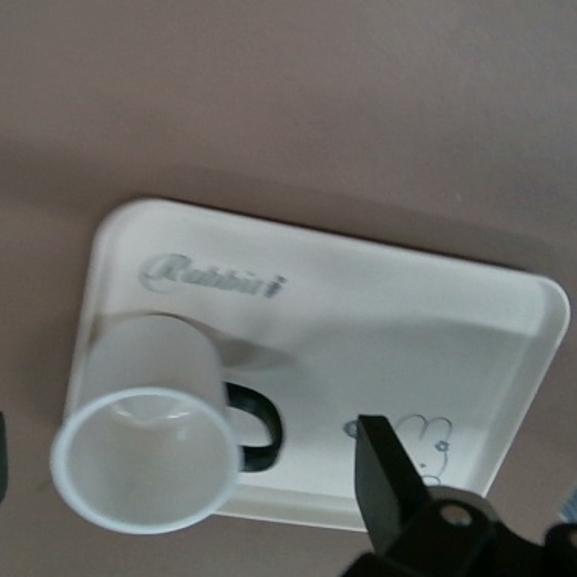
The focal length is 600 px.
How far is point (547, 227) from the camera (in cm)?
37.1
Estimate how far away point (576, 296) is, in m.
0.390
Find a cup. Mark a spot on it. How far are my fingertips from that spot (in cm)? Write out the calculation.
Where the fingertips would meet: at (180, 446), depth ≈ 16.4 cm
Cup: at (146, 456), depth ≈ 35.2 cm
Forward = object depth - fingertip depth = 35.2 - 16.4 = 18.8 cm
Right of the fingertips ≈ -3.2 cm
Down from the fingertips ≈ 7.7 cm
Straight-line distance = √(forward² + right² + down²) = √(18.8² + (-3.2)² + 7.7²) = 20.6 cm
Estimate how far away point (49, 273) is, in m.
0.359
